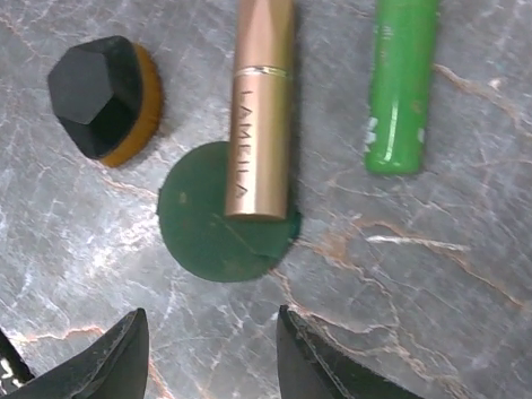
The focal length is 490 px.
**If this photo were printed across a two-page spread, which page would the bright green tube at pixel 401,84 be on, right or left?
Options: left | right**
right

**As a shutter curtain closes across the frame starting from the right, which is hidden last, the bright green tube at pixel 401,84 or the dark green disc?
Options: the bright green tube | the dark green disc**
the dark green disc

